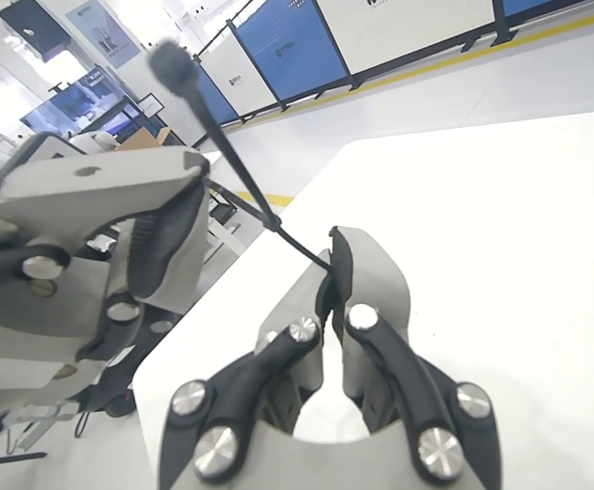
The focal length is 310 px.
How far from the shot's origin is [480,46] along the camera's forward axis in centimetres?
189.6

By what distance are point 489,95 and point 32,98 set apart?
5893mm

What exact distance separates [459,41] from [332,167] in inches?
89.88

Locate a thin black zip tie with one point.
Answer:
(244, 174)

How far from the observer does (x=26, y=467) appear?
207.0cm

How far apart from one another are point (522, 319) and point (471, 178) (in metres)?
0.194

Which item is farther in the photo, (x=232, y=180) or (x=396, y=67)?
(x=232, y=180)

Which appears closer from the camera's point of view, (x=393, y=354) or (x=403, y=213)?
(x=393, y=354)

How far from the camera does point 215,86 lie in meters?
4.368

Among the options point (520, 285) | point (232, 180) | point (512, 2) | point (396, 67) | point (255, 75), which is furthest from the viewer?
point (255, 75)

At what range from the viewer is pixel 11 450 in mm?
2212

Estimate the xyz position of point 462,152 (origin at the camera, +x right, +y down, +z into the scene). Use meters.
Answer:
(0.231, -0.127, 0.369)

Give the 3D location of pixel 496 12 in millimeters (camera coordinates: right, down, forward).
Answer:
(1328, -1529, 1762)

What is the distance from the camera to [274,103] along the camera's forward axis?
12.668 feet

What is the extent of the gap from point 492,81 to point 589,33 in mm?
470

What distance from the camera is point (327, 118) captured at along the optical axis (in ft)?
8.810

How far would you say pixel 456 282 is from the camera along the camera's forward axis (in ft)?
0.837

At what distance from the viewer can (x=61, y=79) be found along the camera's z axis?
15.580ft
